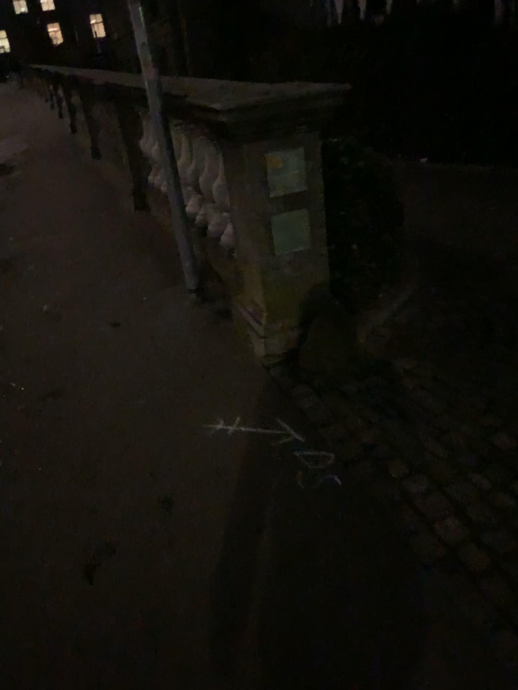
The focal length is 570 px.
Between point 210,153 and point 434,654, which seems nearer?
point 434,654

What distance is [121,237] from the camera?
177 inches

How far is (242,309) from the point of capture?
9.71ft

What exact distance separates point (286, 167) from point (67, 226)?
10.6 ft

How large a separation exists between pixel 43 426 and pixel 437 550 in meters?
1.60

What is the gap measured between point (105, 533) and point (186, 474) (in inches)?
12.9

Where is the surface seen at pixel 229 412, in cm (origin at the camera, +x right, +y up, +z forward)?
(-11, -29, 224)

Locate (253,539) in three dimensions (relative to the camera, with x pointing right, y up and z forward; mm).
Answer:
(-12, -593, 1680)

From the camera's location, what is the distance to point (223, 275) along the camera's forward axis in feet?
10.5

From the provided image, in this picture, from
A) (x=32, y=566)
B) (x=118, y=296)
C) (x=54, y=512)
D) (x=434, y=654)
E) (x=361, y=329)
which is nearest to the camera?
(x=434, y=654)

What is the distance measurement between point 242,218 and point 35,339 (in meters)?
1.41

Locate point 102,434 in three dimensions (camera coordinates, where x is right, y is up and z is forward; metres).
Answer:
(-0.61, -0.38, 2.24)

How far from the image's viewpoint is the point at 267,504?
5.91 ft

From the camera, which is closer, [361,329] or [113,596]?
[113,596]

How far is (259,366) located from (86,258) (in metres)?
2.19

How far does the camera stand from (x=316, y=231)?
2455mm

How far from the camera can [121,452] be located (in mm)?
2123

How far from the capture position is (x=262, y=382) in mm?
2391

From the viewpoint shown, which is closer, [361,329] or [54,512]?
[54,512]

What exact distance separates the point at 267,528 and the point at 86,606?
0.54 meters

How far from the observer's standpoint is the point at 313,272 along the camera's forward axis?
2523mm

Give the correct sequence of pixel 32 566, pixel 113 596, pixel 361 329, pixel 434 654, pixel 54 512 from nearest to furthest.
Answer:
pixel 434 654, pixel 113 596, pixel 32 566, pixel 54 512, pixel 361 329

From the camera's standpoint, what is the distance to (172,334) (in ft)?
9.51
